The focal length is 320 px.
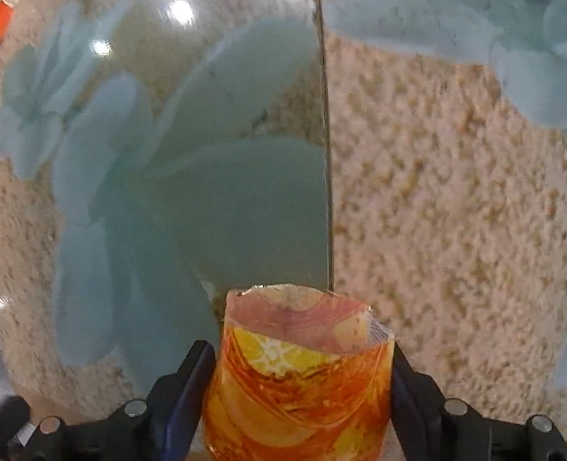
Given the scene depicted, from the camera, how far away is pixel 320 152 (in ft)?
0.413

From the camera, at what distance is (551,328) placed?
0.346 feet

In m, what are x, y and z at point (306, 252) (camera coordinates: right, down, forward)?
(0.010, 0.009, 0.130)

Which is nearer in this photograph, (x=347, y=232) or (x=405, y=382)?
(x=405, y=382)

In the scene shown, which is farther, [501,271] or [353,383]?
[501,271]

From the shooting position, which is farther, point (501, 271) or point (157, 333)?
point (157, 333)

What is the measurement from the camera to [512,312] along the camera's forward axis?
111 millimetres

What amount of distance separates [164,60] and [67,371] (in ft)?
0.698

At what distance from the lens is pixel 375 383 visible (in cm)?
7.6

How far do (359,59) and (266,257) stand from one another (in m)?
0.096

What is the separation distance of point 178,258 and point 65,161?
104 mm

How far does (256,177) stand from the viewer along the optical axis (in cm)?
13.2

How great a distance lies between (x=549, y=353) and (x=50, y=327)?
309 millimetres

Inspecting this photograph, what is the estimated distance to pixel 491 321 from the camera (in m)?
0.113

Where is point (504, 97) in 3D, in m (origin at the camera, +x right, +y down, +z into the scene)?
(0.096, -0.063, 0.106)

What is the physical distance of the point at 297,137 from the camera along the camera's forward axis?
0.418 ft

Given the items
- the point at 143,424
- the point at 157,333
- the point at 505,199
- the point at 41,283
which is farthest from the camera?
the point at 41,283

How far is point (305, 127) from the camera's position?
12.7 centimetres

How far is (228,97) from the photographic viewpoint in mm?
133

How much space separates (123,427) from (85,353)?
5.55 inches

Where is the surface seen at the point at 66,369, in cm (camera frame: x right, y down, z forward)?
(-16.1, 9.5, 17.3)

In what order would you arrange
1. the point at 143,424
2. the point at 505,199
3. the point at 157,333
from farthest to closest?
the point at 157,333 → the point at 505,199 → the point at 143,424

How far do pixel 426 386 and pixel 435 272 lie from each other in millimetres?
55
